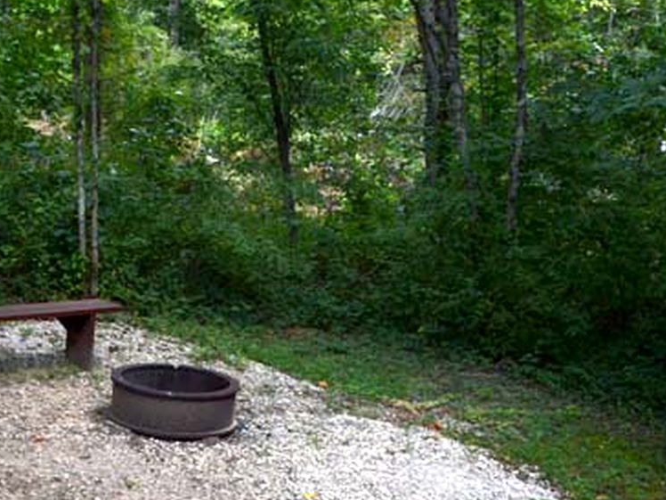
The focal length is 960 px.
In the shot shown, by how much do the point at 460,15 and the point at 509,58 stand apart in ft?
5.75

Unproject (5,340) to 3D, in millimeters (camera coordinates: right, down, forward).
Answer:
(-2317, 633, 6815)

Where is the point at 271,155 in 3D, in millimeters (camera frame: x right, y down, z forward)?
(-777, -1186, 11990)

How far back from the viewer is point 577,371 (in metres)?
7.57

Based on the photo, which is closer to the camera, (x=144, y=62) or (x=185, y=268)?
(x=185, y=268)

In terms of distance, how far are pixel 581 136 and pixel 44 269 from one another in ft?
15.8

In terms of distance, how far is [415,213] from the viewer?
29.7 feet

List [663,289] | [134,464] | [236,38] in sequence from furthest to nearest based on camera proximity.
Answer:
[236,38]
[663,289]
[134,464]

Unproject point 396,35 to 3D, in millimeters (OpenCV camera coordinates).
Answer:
(933, -3148, 13949)

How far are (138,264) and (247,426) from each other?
3381 mm

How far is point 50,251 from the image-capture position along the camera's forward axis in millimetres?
8198

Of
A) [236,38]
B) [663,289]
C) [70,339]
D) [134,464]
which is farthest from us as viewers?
[236,38]

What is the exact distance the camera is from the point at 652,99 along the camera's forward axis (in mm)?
5544

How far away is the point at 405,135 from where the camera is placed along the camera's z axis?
12.5m

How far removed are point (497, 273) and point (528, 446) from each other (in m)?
2.64

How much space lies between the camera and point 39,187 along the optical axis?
346 inches

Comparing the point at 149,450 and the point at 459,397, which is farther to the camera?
the point at 459,397

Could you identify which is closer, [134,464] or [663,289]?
[134,464]

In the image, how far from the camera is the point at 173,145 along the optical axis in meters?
10.7

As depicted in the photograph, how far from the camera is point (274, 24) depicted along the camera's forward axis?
35.5 feet

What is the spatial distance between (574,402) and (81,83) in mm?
4677

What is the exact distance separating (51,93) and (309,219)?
3.43 meters

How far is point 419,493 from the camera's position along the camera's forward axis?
16.2 ft
